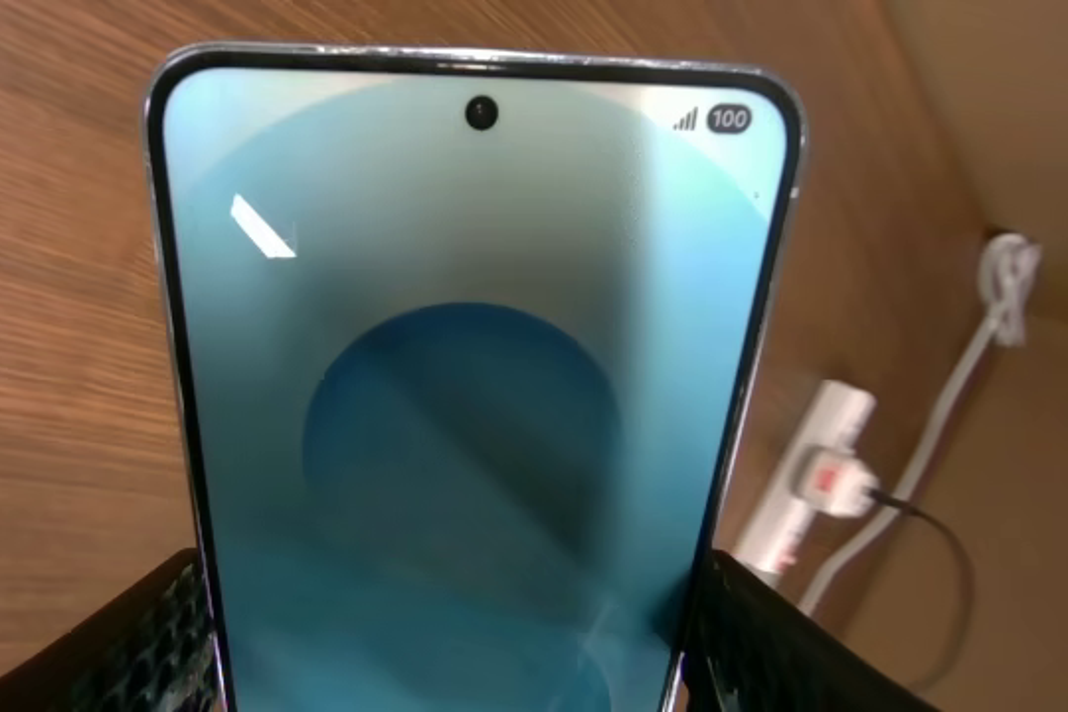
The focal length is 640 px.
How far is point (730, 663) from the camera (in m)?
0.078
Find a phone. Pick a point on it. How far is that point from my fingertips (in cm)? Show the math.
Where the fingertips would meet: pixel (445, 584), depth ≈ 9.5 cm
Phone: pixel (471, 226), depth ≈ 6.9 cm
Ahead = object depth − fingertip depth = 6.9 − 9.5 = -2.6 cm
Right of the fingertips ≈ 0.3 cm
Down from the fingertips ≈ -4.8 cm
Straight-line distance = √(ahead² + right² + down²) = √((-2.6)² + 0.3² + (-4.8)²) = 5.5 cm
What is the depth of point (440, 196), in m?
0.068
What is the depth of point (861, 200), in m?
0.469
